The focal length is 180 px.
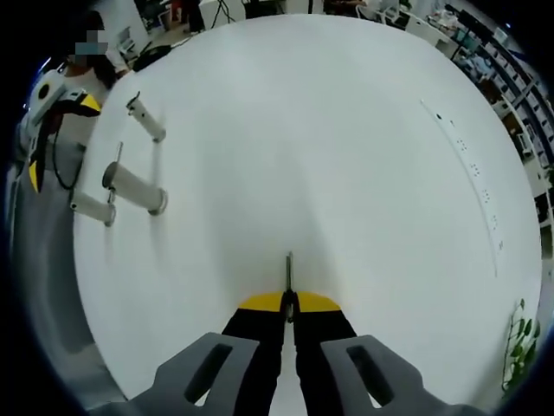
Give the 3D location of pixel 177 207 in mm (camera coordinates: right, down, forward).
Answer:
(-94, -4, 140)

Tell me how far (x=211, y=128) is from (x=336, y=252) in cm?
16.2

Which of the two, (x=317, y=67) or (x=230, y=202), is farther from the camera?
(x=317, y=67)

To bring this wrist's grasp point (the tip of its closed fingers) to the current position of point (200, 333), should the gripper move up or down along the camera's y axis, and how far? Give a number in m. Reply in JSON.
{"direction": "down", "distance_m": 0.035}

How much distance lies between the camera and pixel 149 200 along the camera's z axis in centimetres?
11.2

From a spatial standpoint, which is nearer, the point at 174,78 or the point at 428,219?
the point at 428,219

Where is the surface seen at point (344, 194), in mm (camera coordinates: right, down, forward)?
(47, -14, 142)

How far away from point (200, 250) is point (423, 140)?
0.844 feet

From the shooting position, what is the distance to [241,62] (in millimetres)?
195

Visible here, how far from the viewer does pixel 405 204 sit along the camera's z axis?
13.9 centimetres

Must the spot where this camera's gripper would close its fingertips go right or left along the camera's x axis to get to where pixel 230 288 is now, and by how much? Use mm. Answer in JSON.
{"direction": "left", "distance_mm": 44}

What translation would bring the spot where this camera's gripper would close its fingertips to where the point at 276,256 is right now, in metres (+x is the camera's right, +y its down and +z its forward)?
(-0.010, -0.030, 0.004)

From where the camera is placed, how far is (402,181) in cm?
14.5

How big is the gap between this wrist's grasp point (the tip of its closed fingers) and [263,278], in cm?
2.4

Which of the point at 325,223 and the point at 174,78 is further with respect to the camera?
the point at 174,78

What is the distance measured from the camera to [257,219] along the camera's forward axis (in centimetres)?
13.7

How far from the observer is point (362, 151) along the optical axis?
0.501 feet

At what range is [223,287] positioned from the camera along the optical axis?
12.3 cm

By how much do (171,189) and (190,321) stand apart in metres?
0.116

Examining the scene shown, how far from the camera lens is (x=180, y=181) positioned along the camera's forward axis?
0.146 m

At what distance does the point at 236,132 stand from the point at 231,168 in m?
0.040

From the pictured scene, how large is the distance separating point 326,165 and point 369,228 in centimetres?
6.2

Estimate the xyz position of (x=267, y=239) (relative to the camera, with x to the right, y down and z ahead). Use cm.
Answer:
(-1.3, 2.0, 13.3)

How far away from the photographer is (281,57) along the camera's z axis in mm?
197

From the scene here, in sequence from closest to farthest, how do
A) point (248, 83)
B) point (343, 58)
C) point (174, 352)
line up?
point (174, 352)
point (248, 83)
point (343, 58)

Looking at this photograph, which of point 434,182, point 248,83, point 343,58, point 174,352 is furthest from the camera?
point 343,58
